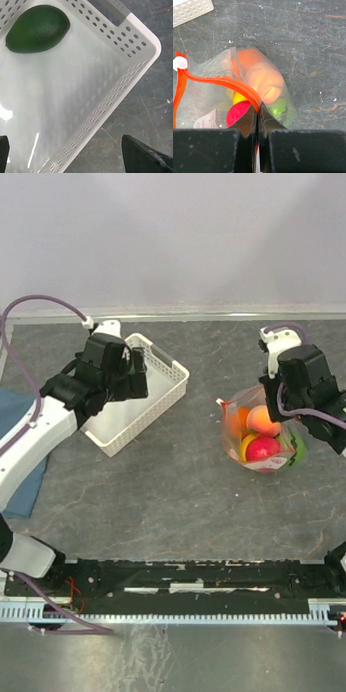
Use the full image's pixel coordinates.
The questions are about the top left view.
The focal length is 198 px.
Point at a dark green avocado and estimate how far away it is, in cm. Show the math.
Position in the image: (38, 29)
Edges: (16, 52), (59, 9)
Size in pixels = sqrt((59 - 16)^2 + (52 - 9)^2) = 61 px
Physical size: about 8.7 cm
Distance = focal length * physical size / size in pixels = 198 * 8.7 / 61 = 28.2 cm
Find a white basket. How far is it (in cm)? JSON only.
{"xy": [125, 88], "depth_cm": 25.5}
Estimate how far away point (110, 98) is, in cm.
28.0
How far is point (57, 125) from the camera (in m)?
0.322
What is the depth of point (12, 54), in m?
0.315
